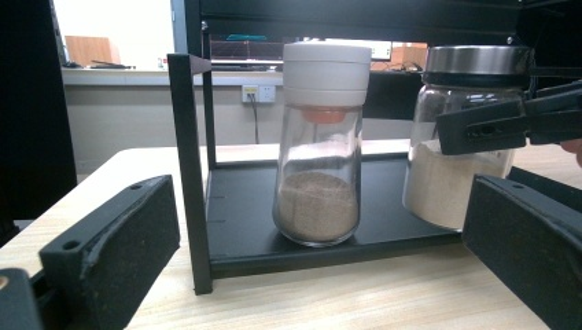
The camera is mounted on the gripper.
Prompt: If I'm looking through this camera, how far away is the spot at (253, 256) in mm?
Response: 240

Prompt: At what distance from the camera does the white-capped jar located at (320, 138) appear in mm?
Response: 231

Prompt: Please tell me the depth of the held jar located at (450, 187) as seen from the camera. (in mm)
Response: 231

